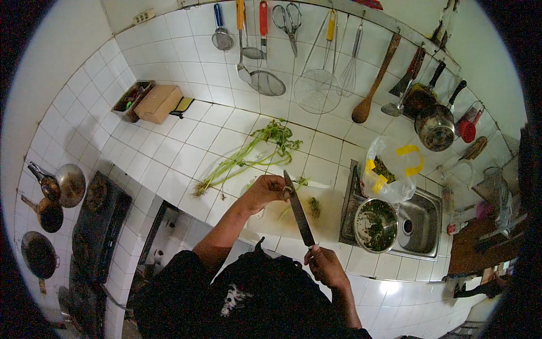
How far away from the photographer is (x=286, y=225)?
66.2 cm

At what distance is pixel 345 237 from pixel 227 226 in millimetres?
496

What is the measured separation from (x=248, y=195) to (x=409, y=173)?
24.50 inches

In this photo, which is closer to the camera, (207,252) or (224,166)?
(207,252)

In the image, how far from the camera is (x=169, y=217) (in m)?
1.317

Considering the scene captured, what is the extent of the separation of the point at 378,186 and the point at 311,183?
0.966ft

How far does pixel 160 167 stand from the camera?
78.5 centimetres

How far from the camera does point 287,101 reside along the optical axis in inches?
29.91

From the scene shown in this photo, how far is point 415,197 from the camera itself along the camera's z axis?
0.789 meters

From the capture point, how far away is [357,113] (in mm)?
641

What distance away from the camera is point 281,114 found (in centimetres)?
86.6

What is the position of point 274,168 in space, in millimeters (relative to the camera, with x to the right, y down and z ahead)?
(34, 5, 775)

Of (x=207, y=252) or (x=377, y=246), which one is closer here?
(x=207, y=252)

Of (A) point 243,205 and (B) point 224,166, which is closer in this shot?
(A) point 243,205

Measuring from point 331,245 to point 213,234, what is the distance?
481 millimetres

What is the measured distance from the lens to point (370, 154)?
1.707 ft

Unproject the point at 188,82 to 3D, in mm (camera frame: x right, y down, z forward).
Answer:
(-466, -505, 881)

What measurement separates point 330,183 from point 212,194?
0.521 m

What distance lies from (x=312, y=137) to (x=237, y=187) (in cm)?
44.1

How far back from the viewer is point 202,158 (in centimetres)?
79.9

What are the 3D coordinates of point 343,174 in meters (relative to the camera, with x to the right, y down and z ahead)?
(0.356, 0.031, 0.753)
